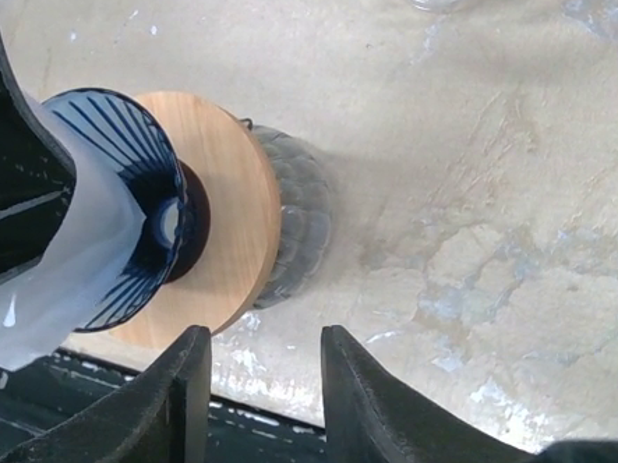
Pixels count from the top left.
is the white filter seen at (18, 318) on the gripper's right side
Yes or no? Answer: No.
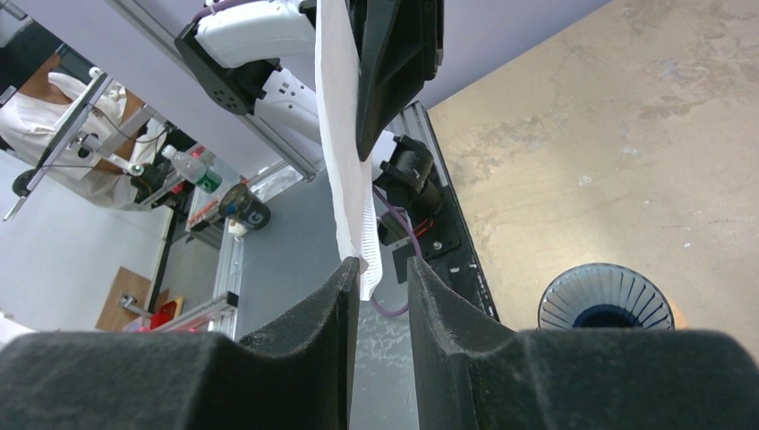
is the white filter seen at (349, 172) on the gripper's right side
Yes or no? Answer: No.
